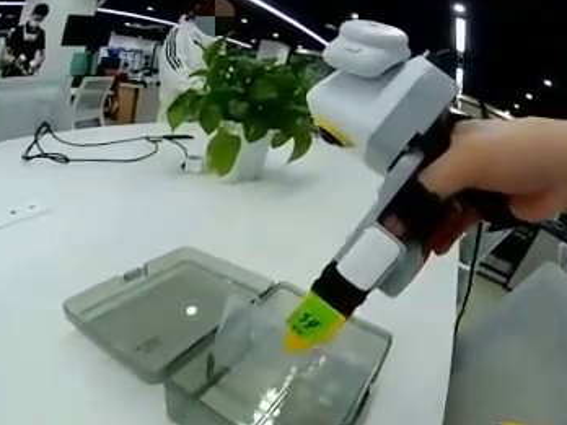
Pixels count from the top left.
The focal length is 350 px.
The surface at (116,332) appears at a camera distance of 22.2 cm.
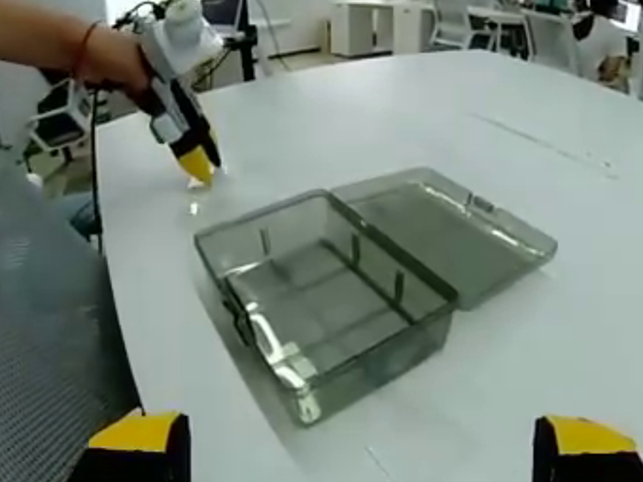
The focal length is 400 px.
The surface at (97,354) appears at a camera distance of 26.0 cm.
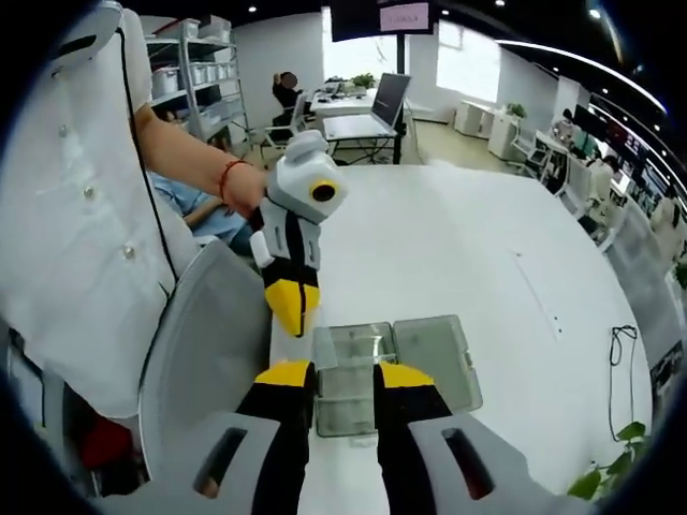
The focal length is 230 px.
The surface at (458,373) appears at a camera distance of 27.6 cm.
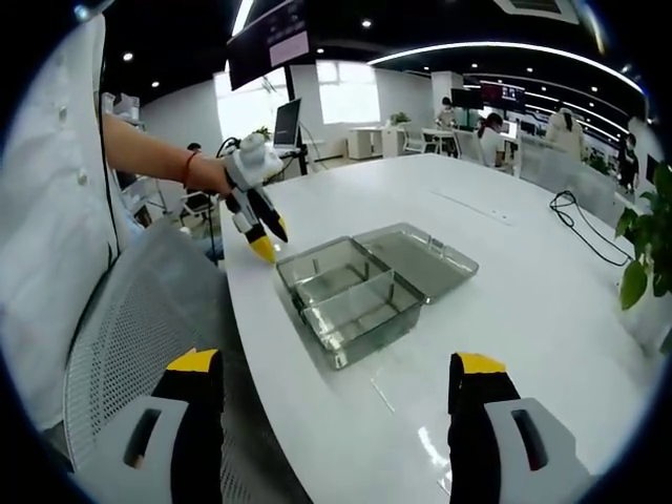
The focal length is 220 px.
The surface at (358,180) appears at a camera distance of 73.0 cm.
